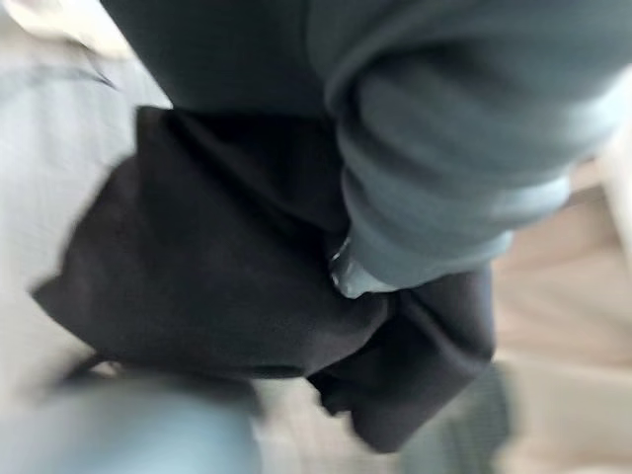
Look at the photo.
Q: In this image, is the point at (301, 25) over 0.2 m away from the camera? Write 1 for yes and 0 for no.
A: 0
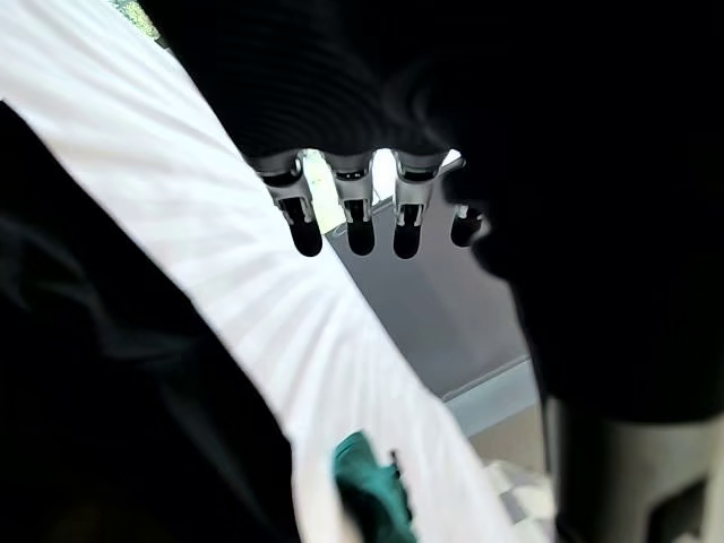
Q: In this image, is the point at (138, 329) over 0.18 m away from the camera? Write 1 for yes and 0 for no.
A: 1
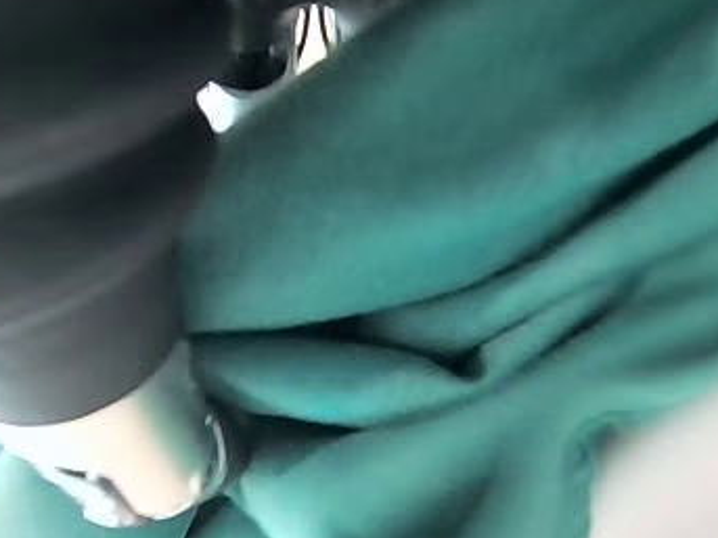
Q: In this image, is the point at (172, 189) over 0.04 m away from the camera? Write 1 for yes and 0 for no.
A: 1
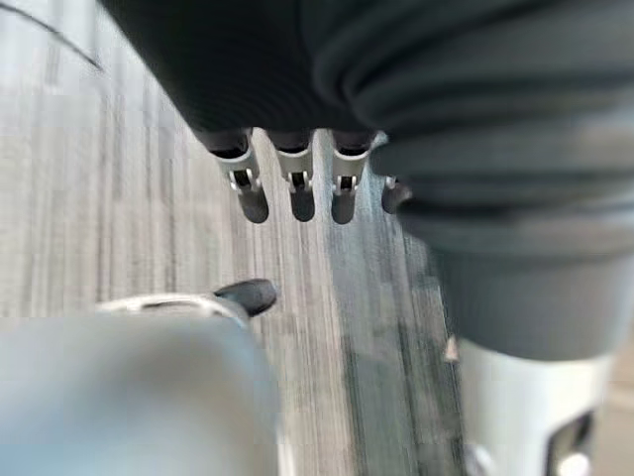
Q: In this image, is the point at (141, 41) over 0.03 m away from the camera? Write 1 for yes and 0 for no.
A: 1
